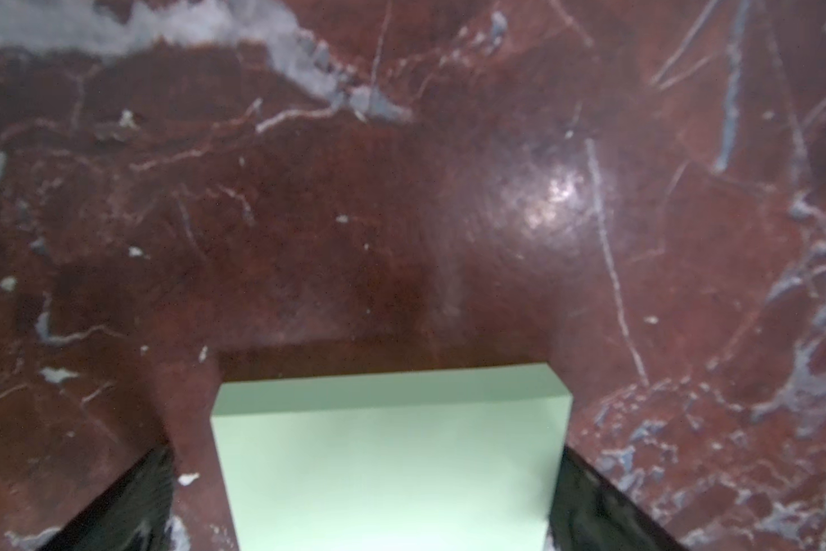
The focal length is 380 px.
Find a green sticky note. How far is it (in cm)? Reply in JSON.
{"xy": [391, 479], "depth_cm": 8.7}
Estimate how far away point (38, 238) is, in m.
0.076
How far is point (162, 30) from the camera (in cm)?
6.4
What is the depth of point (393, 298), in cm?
8.3
